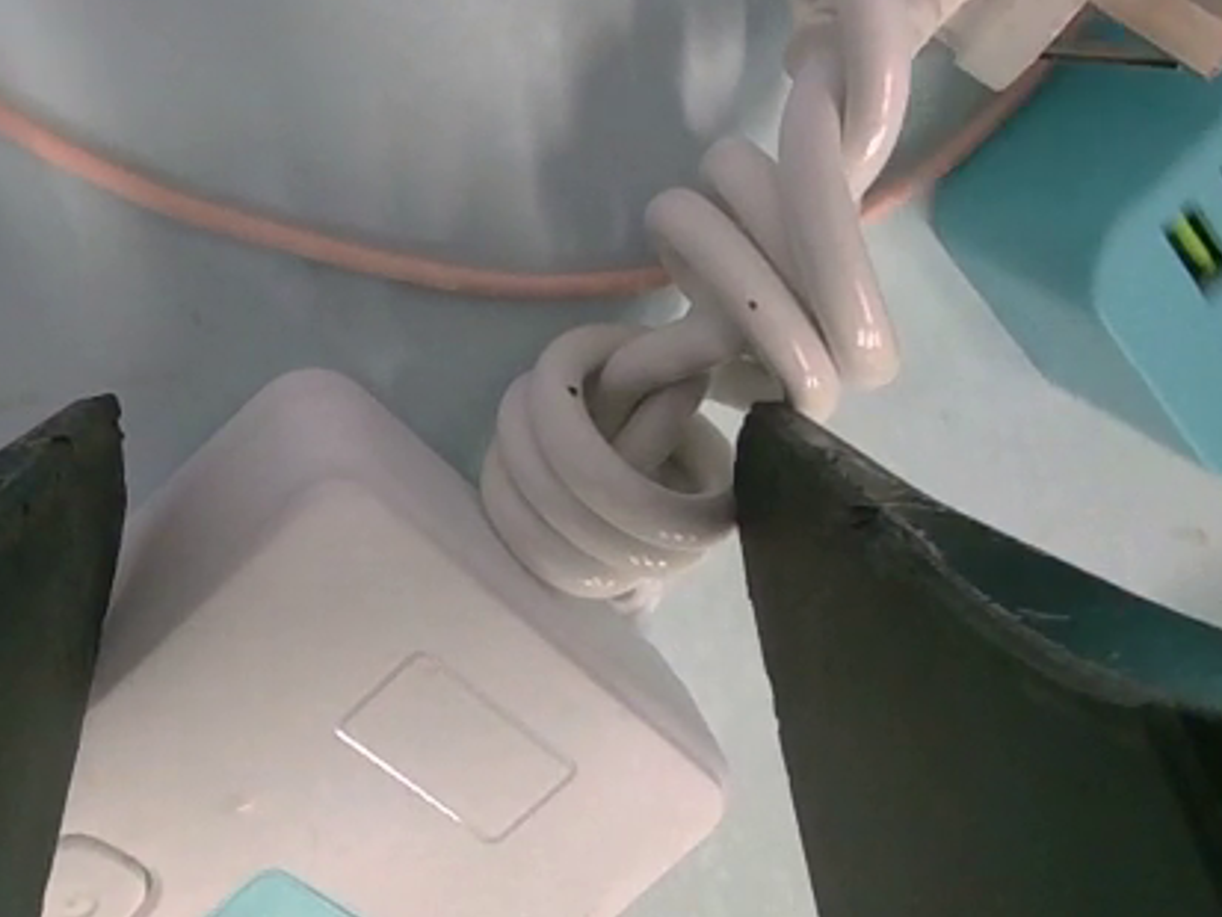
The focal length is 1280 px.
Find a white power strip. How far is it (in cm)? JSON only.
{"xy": [397, 776], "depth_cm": 14.5}
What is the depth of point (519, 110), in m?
0.155
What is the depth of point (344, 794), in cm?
14.4
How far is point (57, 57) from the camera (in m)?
0.140
